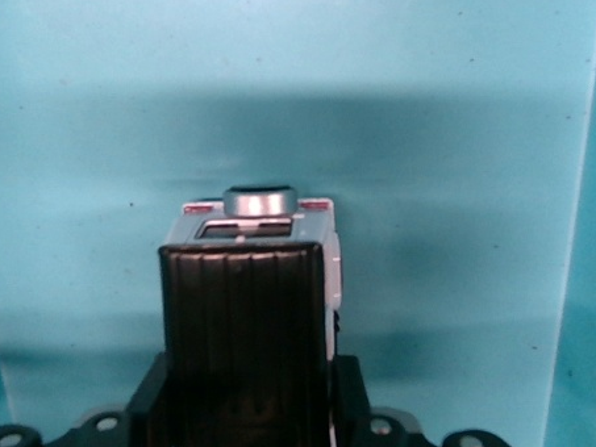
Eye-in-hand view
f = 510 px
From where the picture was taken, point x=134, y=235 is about 181 mm away.
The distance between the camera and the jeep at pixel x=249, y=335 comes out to 133 mm.
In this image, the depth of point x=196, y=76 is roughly 163 mm.
